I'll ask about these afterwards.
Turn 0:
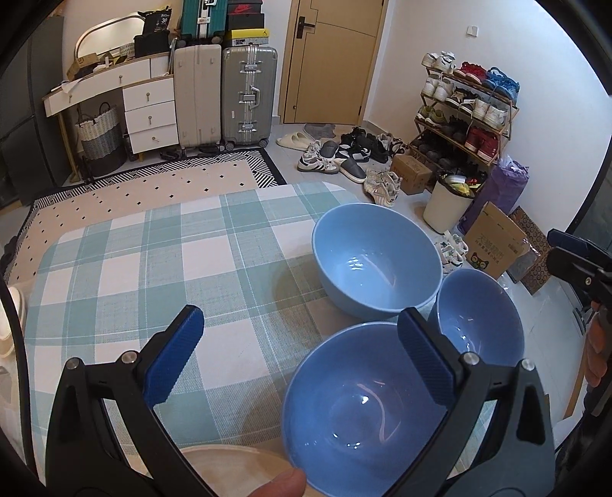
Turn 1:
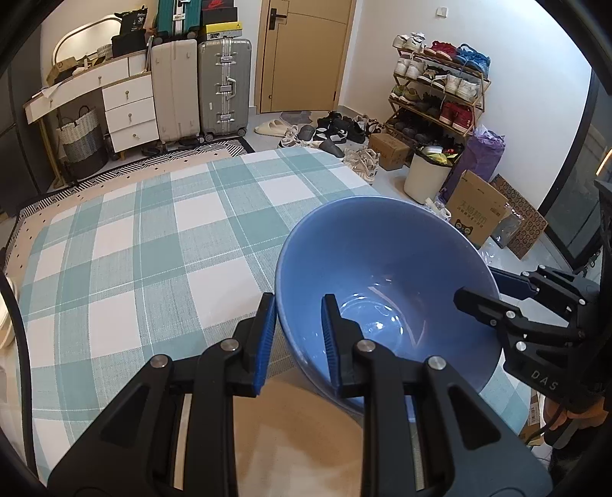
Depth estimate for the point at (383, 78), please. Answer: 202.6 cm
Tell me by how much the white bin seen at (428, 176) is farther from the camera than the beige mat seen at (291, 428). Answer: 117.5 cm
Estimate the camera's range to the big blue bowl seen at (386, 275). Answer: 22.4 cm
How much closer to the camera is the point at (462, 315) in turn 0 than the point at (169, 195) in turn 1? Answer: 11.2 cm
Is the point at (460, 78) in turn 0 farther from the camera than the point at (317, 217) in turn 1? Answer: yes
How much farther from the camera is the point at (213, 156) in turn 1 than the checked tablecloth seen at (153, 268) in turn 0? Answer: 129.3 cm
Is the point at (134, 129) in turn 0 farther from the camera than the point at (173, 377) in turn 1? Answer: yes
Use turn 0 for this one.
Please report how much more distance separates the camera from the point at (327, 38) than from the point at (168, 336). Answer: 177.8 cm
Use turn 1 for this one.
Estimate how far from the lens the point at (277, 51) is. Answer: 195.5 cm
